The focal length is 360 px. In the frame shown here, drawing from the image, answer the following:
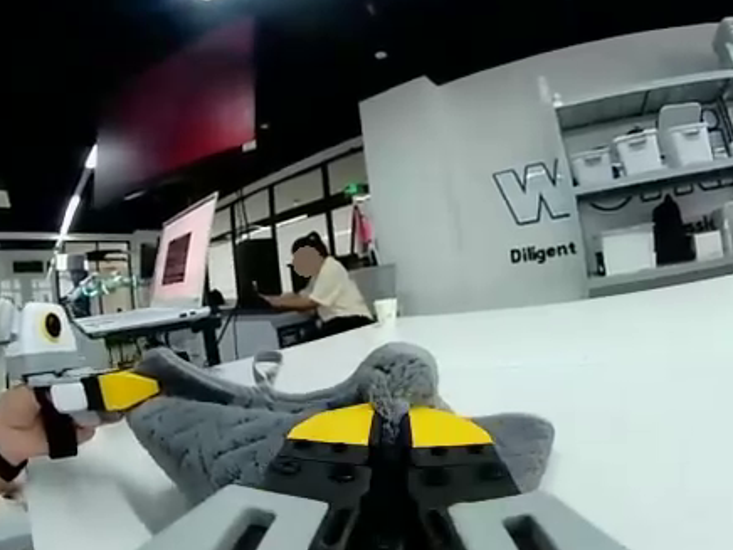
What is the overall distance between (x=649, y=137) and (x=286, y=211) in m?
4.215

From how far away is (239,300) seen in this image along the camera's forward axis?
2840 millimetres

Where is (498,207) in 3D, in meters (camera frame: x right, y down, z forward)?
(1.043, -0.521, 2.640)

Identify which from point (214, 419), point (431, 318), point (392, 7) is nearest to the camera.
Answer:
point (214, 419)

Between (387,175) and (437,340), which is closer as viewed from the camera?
(437,340)

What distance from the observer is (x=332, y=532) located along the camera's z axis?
0.175 ft

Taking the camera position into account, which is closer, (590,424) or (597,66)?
(590,424)

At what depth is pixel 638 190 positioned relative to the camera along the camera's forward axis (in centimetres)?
197.5

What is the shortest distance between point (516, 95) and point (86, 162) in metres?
4.536

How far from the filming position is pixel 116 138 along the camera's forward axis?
2.406 feet

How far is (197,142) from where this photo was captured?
63.9 cm

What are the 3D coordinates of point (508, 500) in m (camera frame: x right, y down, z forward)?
(0.028, 0.047, 0.058)

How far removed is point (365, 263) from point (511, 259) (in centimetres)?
118.3

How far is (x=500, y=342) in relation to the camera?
649 mm

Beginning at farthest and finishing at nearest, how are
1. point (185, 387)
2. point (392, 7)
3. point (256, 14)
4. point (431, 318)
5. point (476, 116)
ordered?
point (476, 116) → point (392, 7) → point (431, 318) → point (256, 14) → point (185, 387)

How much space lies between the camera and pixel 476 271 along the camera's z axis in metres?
2.769

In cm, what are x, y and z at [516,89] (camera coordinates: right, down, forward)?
(123.3, -150.0, 244.0)

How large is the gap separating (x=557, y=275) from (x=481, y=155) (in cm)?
113.5

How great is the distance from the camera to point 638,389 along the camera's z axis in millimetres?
276

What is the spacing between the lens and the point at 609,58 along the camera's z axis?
1941mm

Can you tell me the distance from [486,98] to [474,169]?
0.637 meters

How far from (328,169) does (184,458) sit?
14.207ft
